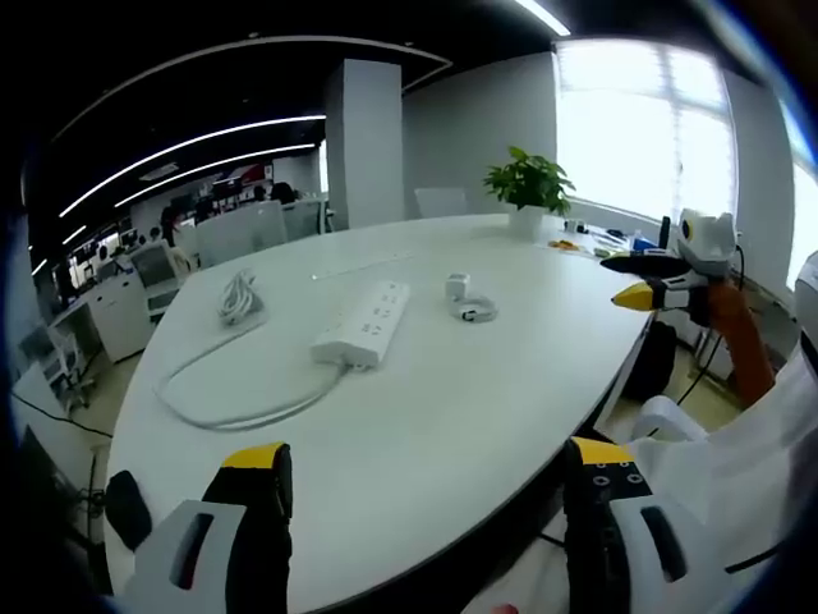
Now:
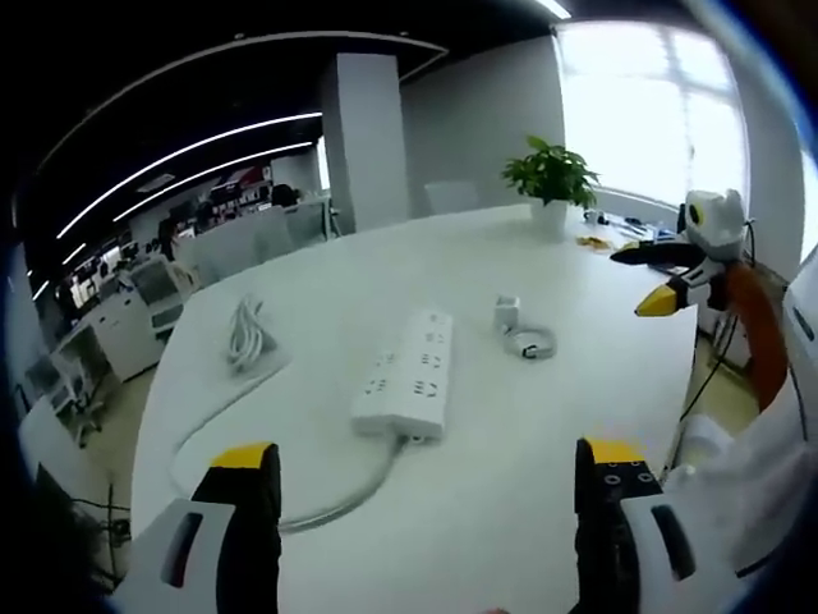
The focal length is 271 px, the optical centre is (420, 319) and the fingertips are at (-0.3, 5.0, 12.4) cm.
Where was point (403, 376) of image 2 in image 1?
[356, 320]
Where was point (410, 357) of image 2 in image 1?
[365, 309]
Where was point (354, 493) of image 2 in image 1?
[303, 397]
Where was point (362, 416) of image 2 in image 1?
[318, 345]
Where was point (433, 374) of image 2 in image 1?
[381, 320]
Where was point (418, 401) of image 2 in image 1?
[364, 336]
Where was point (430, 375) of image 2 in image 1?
[377, 321]
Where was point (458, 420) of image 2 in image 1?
[397, 357]
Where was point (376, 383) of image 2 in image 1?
[335, 325]
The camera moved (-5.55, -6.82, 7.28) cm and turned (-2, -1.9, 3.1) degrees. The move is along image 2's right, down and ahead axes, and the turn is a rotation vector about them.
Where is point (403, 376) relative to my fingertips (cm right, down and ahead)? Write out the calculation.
Same point in image 1: (356, 320)
Lens distortion: small
Without the rotation = (356, 320) rotated by (2, 1.9, -3.1) degrees = (365, 314)
Disparity in y = 314 - 376 = -62 px
Pixels from centre = 314 - 319 = -5 px
Depth = (focal length × move down - pixels from centre × move ahead) / disparity = (271 × (-6.82) - (-5) × 7.28) / (-62) = (-1848.22 - (-36.4)) / (-62) = -1811.82 / (-62) = 29.2 cm
Right of the camera = (x - centre x) × depth / focal length = (403 - 420) × 29.2 / 271 = -1.8 cm
Down from the camera = (y - centre y) × depth / focal length = (376 - 319) × 29.2 / 271 = 6.1 cm
From the fingertips = (right, down, depth) - fingertips = (-1.8, 6.1, 29.2) - (-0.3, 5.0, 12.4) = (-1.5, 1.1, 16.8) cm
If I closed now, would that point be between the fingertips? no
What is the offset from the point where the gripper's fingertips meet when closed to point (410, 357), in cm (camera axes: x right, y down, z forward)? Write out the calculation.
Same point in image 1: (365, 309)
Lens distortion: small
Without the rotation = (365, 309) rotated by (2, 1.9, -3.1) degrees = (373, 302)
Disparity in y = 302 - 357 = -55 px
Pixels from centre = 302 - 319 = -17 px
Depth = (focal length × move down - pixels from centre × move ahead) / disparity = (271 × (-6.82) - (-17) × 7.28) / (-55) = (-1848.22 - (-123.76)) / (-55) = -1724.46 / (-55) = 31.4 cm
Right of the camera = (x - centre x) × depth / focal length = (410 - 420) × 31.4 / 271 = -1.2 cm
Down from the camera = (y - centre y) × depth / focal length = (357 - 319) × 31.4 / 271 = 4.4 cm
From the fingertips = (right, down, depth) - fingertips = (-1.2, 4.4, 31.4) - (-0.3, 5.0, 12.4) = (-0.9, -0.6, 19.0) cm
If I closed now, would that point be between the fingertips? no
